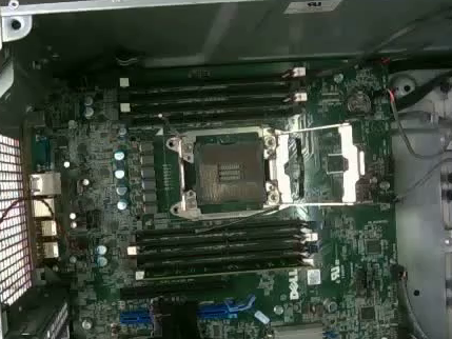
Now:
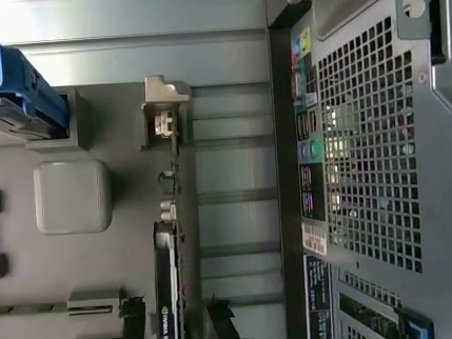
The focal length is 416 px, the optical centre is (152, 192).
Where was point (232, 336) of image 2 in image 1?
on the gripper
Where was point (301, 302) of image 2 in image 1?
hidden
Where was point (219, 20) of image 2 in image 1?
out of view
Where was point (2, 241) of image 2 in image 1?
out of view
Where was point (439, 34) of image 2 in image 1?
out of view
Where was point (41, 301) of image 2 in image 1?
out of view
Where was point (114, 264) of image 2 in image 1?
out of view
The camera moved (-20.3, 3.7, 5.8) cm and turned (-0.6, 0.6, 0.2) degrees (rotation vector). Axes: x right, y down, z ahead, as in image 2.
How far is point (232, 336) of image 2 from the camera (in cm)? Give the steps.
Match in image 1: it moves with the camera, so can't triangulate
Depth by eye ≈ 11.7 cm
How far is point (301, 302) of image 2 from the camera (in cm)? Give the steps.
Match in image 1: hidden, so can't triangulate
Depth by eye ≈ 29.6 cm
